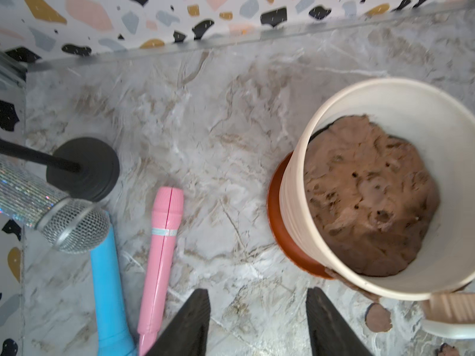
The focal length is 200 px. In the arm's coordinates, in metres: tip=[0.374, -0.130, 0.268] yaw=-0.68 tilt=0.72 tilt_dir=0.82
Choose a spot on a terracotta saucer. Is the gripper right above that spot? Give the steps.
Terracotta saucer: pixel (294, 252)
Going straight down, the gripper lands at: (252, 256)
Offset right in the picture ≈ 0.069 m
Offset up in the picture ≈ 0.006 m
Picture right, in the arm's axes = (cos(yaw), sin(yaw)) = (cos(-0.68), sin(-0.68)) = (0.778, -0.629)
Picture up, in the arm's axes = (-sin(yaw), cos(yaw)) = (0.629, 0.778)
Move = offset right × picture right + offset up × picture up = 0.069 × (0.778, -0.629) + 0.006 × (0.629, 0.778) = (0.057, -0.039) m
Target = tip + move = (0.374, -0.130) + (0.057, -0.039) = (0.431, -0.169) m
Length of the move = √(0.057² + (-0.039)²) = 0.069 m
Lined up (within 0.02 m)? 0.069 ≥ 0.02, so no
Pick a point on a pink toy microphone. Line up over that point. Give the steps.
Pink toy microphone: pixel (167, 206)
Going straight down, the gripper lands at: (252, 256)
Offset right in the picture ≈ -0.128 m
Offset up in the picture ≈ 0.071 m
Picture right, in the arm's axes = (cos(yaw), sin(yaw)) = (cos(-0.68), sin(-0.68)) = (0.778, -0.629)
Picture up, in the arm's axes = (-sin(yaw), cos(yaw)) = (0.629, 0.778)
Move = offset right × picture right + offset up × picture up = -0.128 × (0.778, -0.629) + 0.071 × (0.629, 0.778) = (-0.055, 0.136) m
Target = tip + move = (0.374, -0.130) + (-0.055, 0.136) = (0.319, 0.006) m
Length of the move = √((-0.055)² + 0.136²) = 0.147 m
Already lined up (within 0.02 m)? 0.147 ≥ 0.02, so no
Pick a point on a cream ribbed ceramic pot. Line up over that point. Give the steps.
Cream ribbed ceramic pot: pixel (415, 111)
Going straight down, the gripper lands at: (252, 256)
Offset right in the picture ≈ 0.184 m
Offset up in the picture ≈ 0.156 m
Picture right, in the arm's axes = (cos(yaw), sin(yaw)) = (cos(-0.68), sin(-0.68)) = (0.778, -0.629)
Picture up, in the arm's axes = (-sin(yaw), cos(yaw)) = (0.629, 0.778)
Move = offset right × picture right + offset up × picture up = 0.184 × (0.778, -0.629) + 0.156 × (0.629, 0.778) = (0.241, 0.006) m
Target = tip + move = (0.374, -0.130) + (0.241, 0.006) = (0.615, -0.124) m
Length of the move = √(0.241² + 0.006²) = 0.241 m
Already lined up (within 0.02 m)? 0.241 ≥ 0.02, so no
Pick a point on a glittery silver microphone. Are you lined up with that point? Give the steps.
Glittery silver microphone: pixel (70, 220)
Going straight down, the gripper lands at: (252, 256)
Offset right in the picture ≈ -0.172 m
Offset up in the picture ≈ 0.043 m
Picture right, in the arm's axes = (cos(yaw), sin(yaw)) = (cos(-0.68), sin(-0.68)) = (0.778, -0.629)
Picture up, in the arm's axes = (-sin(yaw), cos(yaw)) = (0.629, 0.778)
Move = offset right × picture right + offset up × picture up = -0.172 × (0.778, -0.629) + 0.043 × (0.629, 0.778) = (-0.107, 0.142) m
Target = tip + move = (0.374, -0.130) + (-0.107, 0.142) = (0.267, 0.012) m
Length of the move = √((-0.107)² + 0.142²) = 0.178 m
Lined up (within 0.02 m)? 0.178 ≥ 0.02, so no
